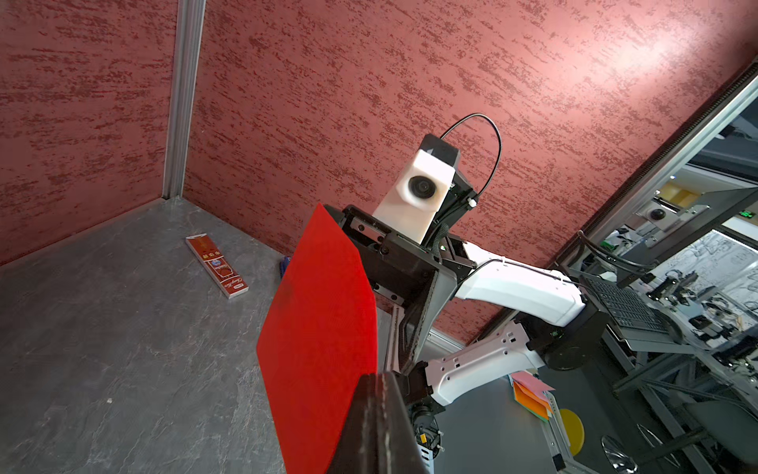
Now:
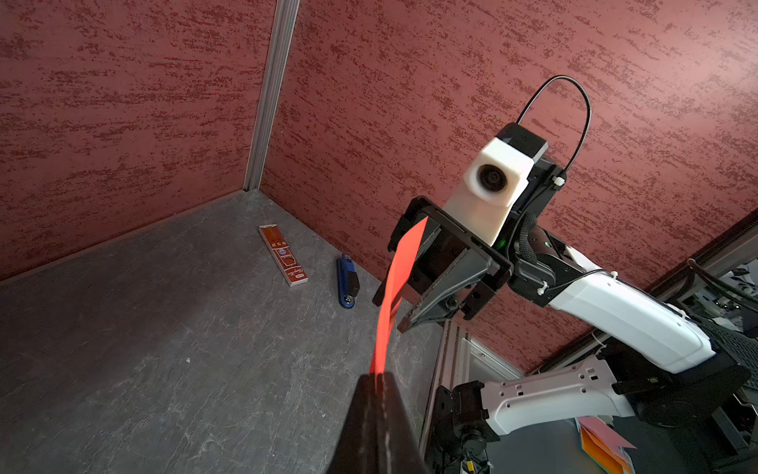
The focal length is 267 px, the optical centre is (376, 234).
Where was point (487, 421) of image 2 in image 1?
[432, 396]
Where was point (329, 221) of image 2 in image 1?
[268, 224]
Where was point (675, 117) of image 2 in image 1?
[563, 112]
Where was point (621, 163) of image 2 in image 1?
[527, 152]
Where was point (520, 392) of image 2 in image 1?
[457, 364]
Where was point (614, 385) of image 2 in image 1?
[527, 344]
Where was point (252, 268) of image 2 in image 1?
[182, 284]
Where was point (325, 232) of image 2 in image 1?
[265, 235]
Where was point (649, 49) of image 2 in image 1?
[540, 54]
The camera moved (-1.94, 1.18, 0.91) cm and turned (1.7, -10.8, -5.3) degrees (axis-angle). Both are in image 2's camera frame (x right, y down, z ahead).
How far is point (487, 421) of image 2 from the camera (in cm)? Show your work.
Match in image 1: (432, 396)
Lens distortion: small, but non-square pixels can throw off triangulation
Estimated depth ≈ 43.7 cm
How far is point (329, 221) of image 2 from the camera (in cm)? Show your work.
Match in image 1: (268, 224)
Lens distortion: small
Without the rotation = (268, 224) rotated by (-1.7, 10.8, 5.3) degrees = (324, 225)
Parallax in x = 324 - 329 = -5 px, too small to triangulate
Estimated depth ≈ 82.6 cm
